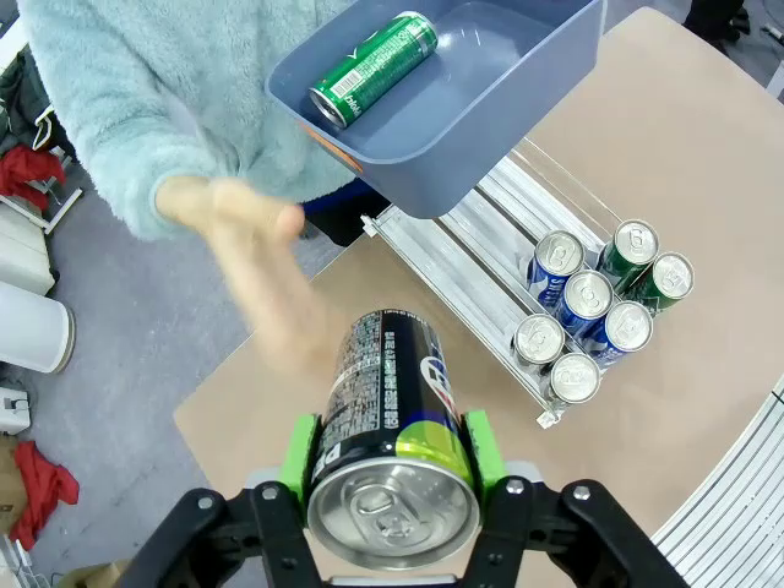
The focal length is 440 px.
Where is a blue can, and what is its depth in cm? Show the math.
Pixel: (559, 254)
Endpoints: (534, 254), (568, 277)
Span in the image = √((568 − 534)² + (277 − 254)²) = 41 px
True span ≈ 4.2 cm
Depth = focal length × true span / span in the image = 440 × 4.2 / 41 = 45.1 cm
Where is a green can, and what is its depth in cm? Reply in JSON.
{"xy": [407, 42], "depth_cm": 38.0}
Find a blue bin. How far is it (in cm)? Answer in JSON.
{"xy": [458, 94], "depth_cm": 39.4}
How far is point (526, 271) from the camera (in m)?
0.58
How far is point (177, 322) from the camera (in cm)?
173.4
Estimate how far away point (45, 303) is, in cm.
172.0
